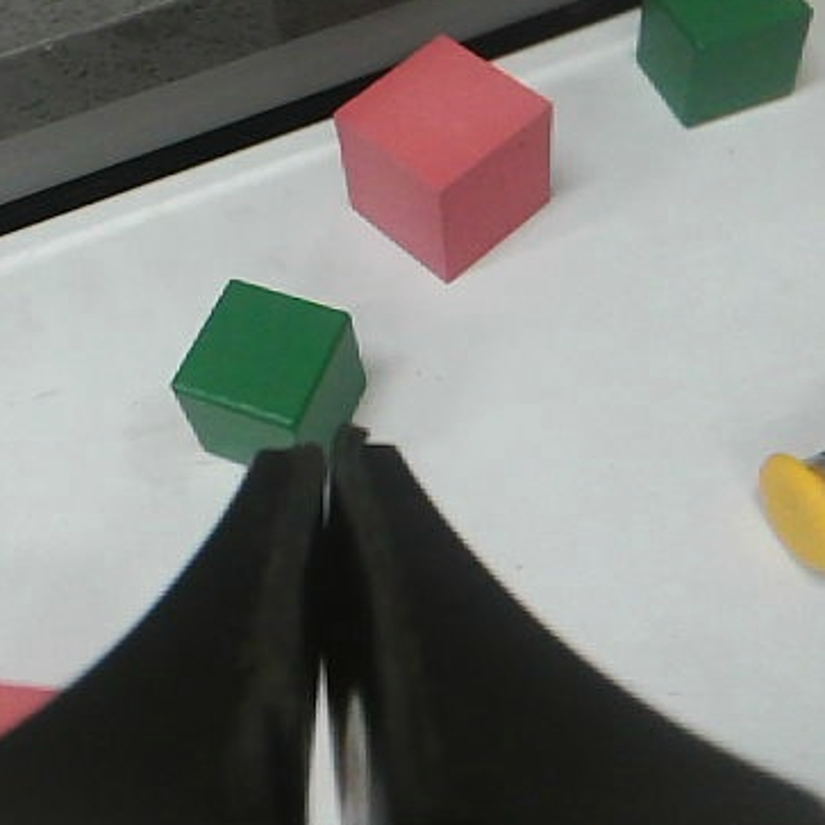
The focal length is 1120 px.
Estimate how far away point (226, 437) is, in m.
0.394
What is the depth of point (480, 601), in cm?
8.1
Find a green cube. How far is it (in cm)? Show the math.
Pixel: (269, 376)
Endpoints: (189, 353), (353, 407)
Size in the image = √((353 - 189)² + (407 - 353)²) = 173 px
Real size ≈ 6.3 cm
Distance from the camera = focal length · real size / size in the image = 1120 · 6.3 / 173 = 40.8 cm
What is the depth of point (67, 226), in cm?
48.8
